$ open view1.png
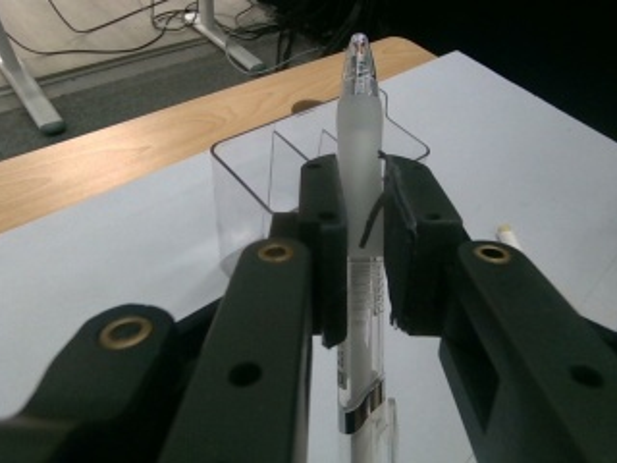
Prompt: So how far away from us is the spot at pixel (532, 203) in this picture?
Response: The depth is 0.376 m.

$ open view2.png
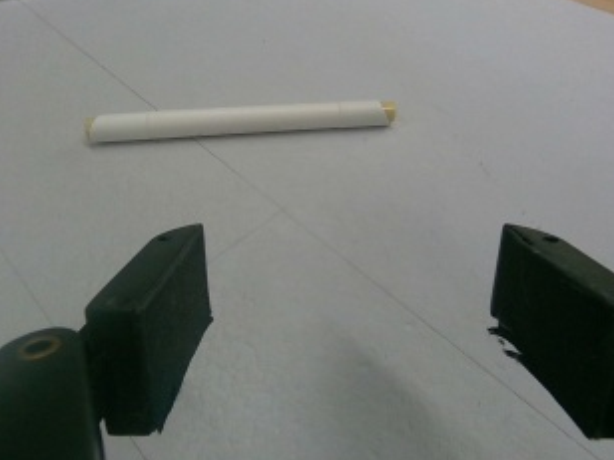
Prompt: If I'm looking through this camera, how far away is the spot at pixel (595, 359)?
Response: 0.071 m from the camera.

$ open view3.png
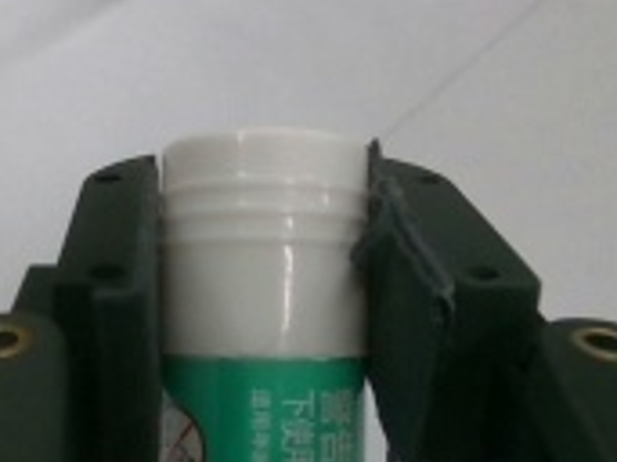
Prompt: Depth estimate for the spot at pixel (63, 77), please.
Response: It's 0.266 m away.

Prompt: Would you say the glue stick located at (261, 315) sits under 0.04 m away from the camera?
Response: No.

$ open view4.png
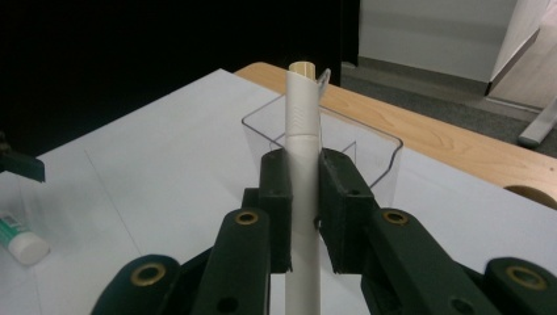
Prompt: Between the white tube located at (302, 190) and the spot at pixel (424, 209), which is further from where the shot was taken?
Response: Farther: the spot at pixel (424, 209)

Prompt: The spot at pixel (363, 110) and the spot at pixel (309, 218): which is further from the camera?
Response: That's the spot at pixel (363, 110).

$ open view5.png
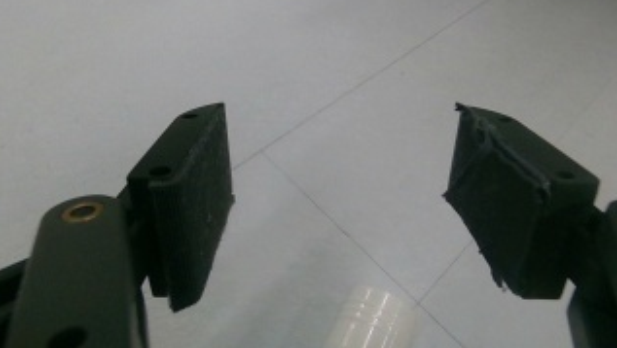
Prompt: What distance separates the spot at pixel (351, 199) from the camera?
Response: The camera is 0.183 m from the spot at pixel (351, 199).

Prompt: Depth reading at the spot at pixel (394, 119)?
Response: Looks like 0.211 m.

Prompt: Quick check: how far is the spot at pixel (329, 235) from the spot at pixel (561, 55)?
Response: It's about 0.198 m.

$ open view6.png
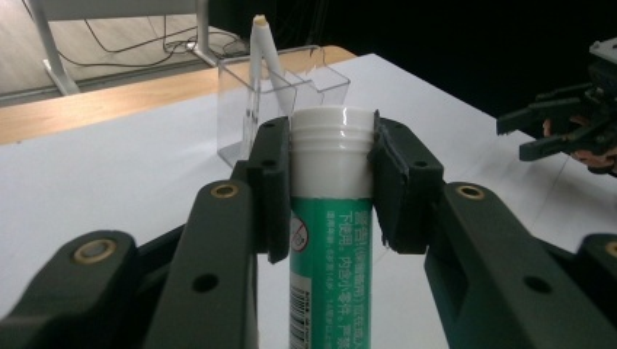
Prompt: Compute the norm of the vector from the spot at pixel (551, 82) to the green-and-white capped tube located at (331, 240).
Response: Estimated: 1.093 m.

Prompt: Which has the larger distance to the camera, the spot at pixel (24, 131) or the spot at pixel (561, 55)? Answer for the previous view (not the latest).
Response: I think the spot at pixel (561, 55).

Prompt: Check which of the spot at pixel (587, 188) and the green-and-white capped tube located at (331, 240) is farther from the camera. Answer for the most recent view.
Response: That's the spot at pixel (587, 188).

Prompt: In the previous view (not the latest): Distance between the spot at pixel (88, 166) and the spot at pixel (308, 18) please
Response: Close to 0.145 m.

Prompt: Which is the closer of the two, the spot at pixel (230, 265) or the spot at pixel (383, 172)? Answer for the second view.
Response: Pretty sure it's the spot at pixel (230, 265).

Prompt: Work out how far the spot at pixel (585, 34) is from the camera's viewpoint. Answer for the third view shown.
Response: I'd say 0.317 m.

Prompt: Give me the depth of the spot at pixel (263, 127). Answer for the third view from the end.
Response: About 0.276 m.

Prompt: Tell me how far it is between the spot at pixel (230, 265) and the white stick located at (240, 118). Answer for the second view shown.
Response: I'd say 0.079 m.

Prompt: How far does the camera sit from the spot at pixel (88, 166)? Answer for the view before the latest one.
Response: Looks like 0.176 m.

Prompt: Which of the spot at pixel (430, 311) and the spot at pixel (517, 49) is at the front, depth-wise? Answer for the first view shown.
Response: The spot at pixel (430, 311) sits closer.

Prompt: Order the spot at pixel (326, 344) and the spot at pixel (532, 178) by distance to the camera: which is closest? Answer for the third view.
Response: The nearer one is the spot at pixel (326, 344).

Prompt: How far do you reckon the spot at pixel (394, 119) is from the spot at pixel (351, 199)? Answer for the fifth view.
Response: It's about 0.053 m.

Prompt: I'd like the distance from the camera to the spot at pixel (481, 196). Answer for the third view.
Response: Its depth is about 0.257 m.

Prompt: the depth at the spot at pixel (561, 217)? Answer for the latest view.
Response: The spot at pixel (561, 217) sits about 0.376 m away.

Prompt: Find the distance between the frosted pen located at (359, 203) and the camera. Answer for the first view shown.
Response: The frosted pen located at (359, 203) sits about 0.102 m away.

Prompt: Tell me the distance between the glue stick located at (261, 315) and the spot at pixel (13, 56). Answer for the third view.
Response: My estimate is 0.217 m.

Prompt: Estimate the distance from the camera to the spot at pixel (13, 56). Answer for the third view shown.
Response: 0.269 m.

